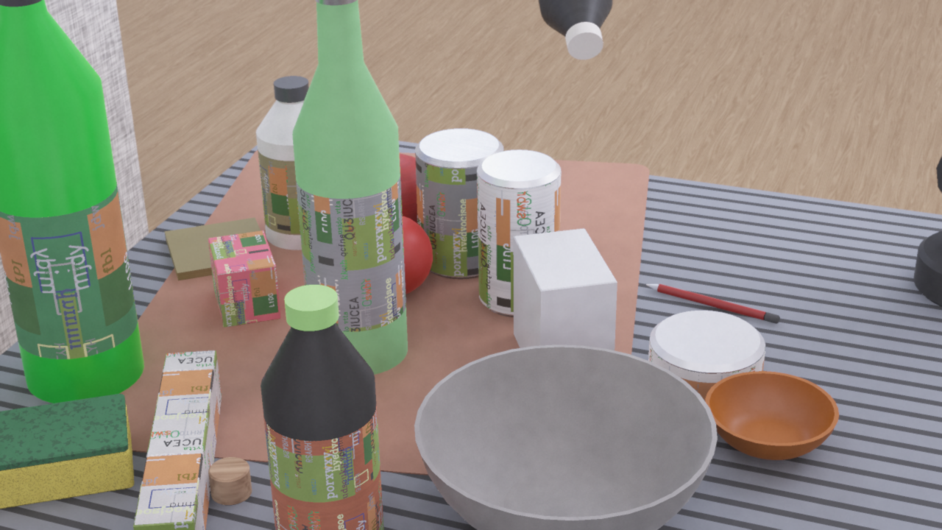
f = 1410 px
The can at <452, 197> — depth (inches)? Digits only.
Answer: 45.7
Pixel <936, 390> — depth (inches)? Digits only.
Answer: 41.1
The bowl at <565, 440> — depth (inches)? Digits only.
Answer: 38.3
The box at <562, 291> — depth (inches)? Digits only.
Answer: 39.7
Pixel <487, 208> — depth (inches)? Digits only.
Answer: 43.5
Pixel <107, 380> — depth (inches)? Digits only.
Answer: 41.1
Under 300 inches from the camera, pixel <881, 191>? (Y/N)
Answer: Y
